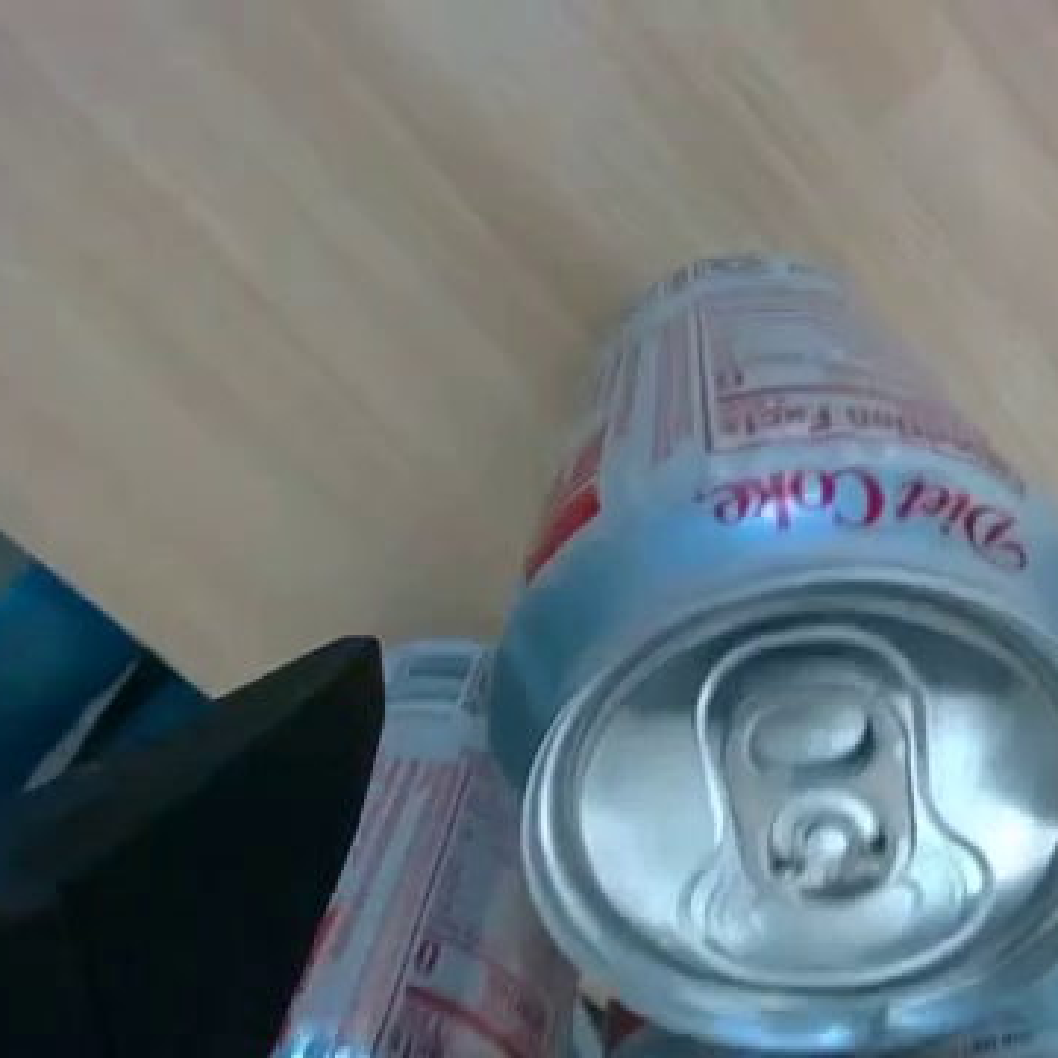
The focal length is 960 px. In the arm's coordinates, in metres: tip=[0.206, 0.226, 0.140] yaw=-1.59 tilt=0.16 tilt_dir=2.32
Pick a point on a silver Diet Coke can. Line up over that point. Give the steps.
Silver Diet Coke can: pixel (815, 677)
Spot straight below the gripper: (749, 691)
Error right in the picture ≈ 0.006 m
Error up in the picture ≈ 0.017 m
Picture right, in the arm's axes = (cos(yaw), sin(yaw)) = (cos(-1.59), sin(-1.59)) = (-0.019, -1.000)
Picture up, in the arm's axes = (-sin(yaw), cos(yaw)) = (1.000, -0.019)
Move = error right · picture right + error up · picture up = 0.006 · (-0.019, -1.000) + 0.017 · (1.000, -0.019) = (0.017, -0.006) m
Target = tip + move = (0.206, 0.226) + (0.017, -0.006) = (0.223, 0.220) m
Distance to move = √(0.017² + (-0.006)²) = 0.018 m
Lined up already (within 0.02 m)? 0.018 < 0.02, so yes
